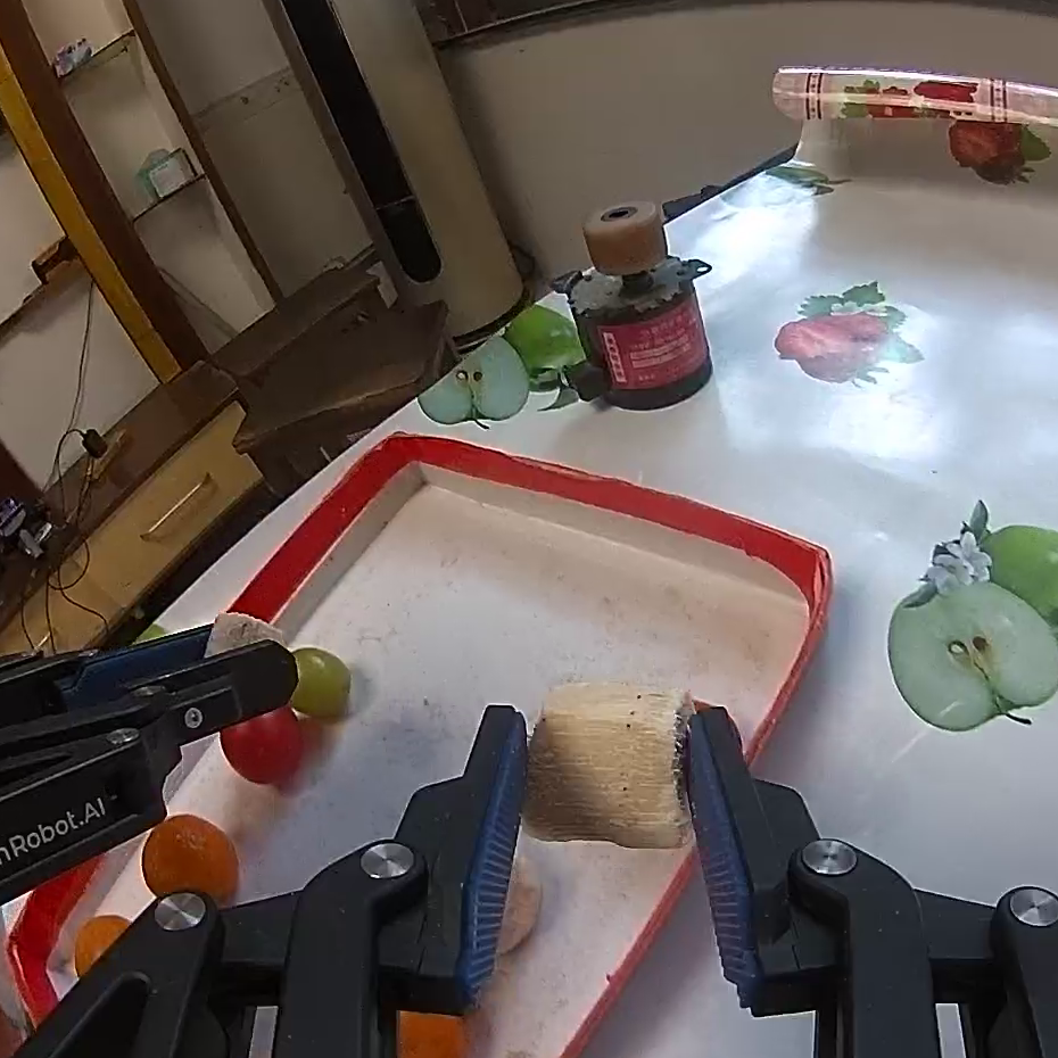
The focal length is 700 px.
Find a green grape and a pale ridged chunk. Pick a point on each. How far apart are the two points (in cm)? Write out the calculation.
Green grape: pixel (319, 680), depth ≈ 23.6 cm
Pale ridged chunk: pixel (609, 777), depth ≈ 12.3 cm
Difference across the image ≈ 10.3 cm
Depth difference = 23.6 − 12.3 = 11.3 cm
Total distance = √(difference across the image² + depth difference²) = √(10.3² + 11.3²) = 15.3 cm
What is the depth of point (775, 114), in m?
1.22
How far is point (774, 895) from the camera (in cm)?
7.5
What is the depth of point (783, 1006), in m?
0.07
